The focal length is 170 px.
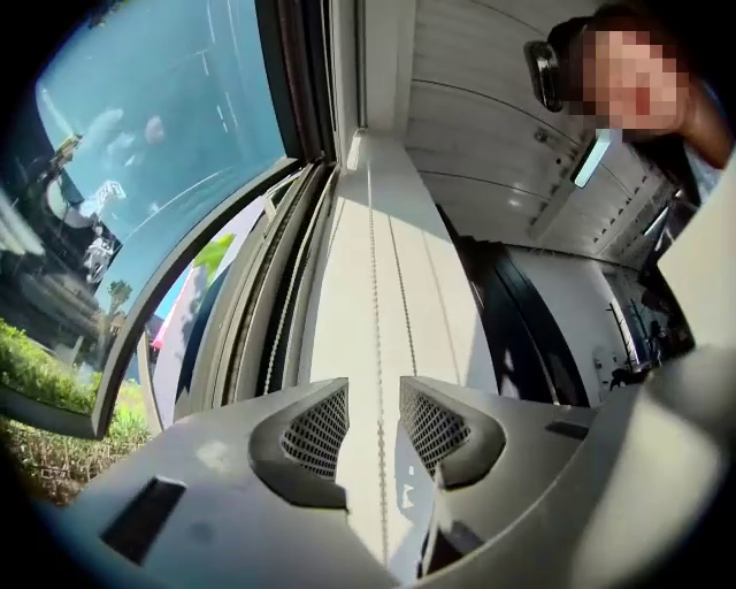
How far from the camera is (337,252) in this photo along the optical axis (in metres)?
0.296

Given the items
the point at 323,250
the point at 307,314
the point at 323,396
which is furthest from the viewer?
the point at 323,250

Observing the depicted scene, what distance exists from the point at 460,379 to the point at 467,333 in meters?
0.064

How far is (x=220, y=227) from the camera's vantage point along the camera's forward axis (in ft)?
0.879

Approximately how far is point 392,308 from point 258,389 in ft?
0.623

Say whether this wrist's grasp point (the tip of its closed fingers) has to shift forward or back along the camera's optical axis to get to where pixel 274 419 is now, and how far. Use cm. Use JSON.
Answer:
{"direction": "back", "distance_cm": 5.5}

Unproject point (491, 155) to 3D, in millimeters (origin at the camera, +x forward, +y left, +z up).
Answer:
(1163, -1109, 1276)

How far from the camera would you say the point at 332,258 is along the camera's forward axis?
0.948 ft

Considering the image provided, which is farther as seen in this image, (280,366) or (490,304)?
(490,304)

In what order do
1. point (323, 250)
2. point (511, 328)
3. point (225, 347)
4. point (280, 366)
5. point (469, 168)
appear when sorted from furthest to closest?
point (469, 168), point (511, 328), point (323, 250), point (280, 366), point (225, 347)

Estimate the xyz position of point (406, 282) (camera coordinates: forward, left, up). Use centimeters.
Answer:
(26.3, -5.3, 1.7)

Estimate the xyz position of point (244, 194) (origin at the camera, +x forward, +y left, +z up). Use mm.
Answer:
(292, 272, 210)

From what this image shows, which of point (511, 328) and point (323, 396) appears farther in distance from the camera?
point (511, 328)

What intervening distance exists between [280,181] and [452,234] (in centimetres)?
46.2

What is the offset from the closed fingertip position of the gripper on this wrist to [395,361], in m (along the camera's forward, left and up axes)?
(0.092, -0.020, -0.030)

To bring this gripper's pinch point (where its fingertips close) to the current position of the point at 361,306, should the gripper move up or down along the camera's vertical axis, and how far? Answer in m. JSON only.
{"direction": "up", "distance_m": 0.035}

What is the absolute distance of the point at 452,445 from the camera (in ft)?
0.206

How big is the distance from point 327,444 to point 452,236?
464 mm

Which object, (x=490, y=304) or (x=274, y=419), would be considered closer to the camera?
(x=274, y=419)

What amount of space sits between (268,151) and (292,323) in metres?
0.461

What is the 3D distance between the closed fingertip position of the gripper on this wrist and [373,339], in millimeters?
107

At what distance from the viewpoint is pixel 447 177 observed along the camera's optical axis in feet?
4.645

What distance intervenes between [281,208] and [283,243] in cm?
8.8

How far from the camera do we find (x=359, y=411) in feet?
0.564

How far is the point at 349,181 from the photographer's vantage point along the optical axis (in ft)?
1.476

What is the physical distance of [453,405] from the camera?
6.8 centimetres

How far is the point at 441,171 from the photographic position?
1377mm
